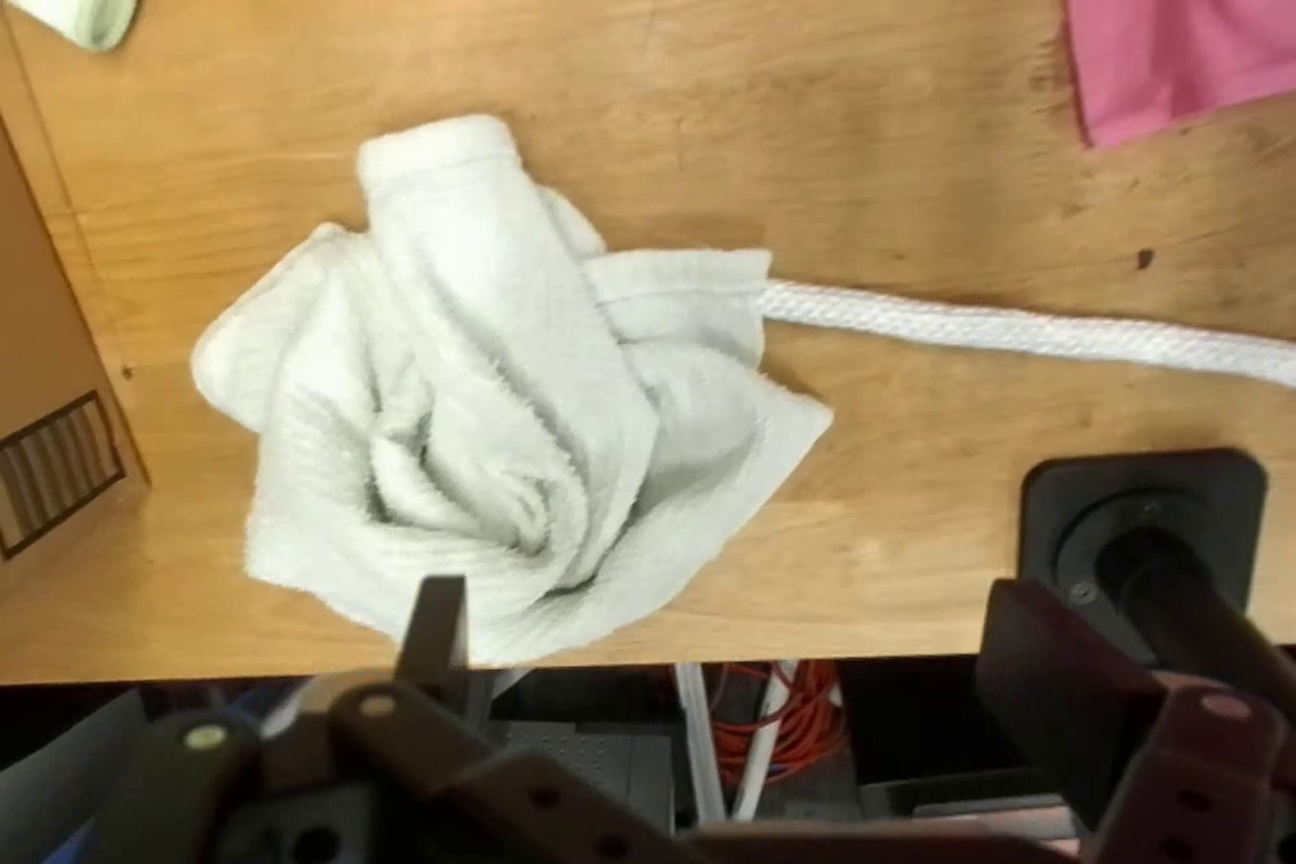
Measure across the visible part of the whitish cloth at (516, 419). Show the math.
Real size ~ 18.7 cm
Endpoints: (304, 239), (698, 573)
Size in pixels = sqrt((698 - 304)**2 + (573 - 239)**2) = 517 px
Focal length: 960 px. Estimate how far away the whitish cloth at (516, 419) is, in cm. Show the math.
Depth = focal length * real size / size in pixels = 960 * 18.7 / 517 = 34.7 cm
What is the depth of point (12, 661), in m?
0.480
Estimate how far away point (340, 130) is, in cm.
34.6
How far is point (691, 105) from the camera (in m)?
0.320
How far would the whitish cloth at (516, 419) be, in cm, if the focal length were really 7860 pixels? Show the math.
Depth = focal length * real size / size in pixels = 7860 * 18.7 / 517 = 284.3 cm
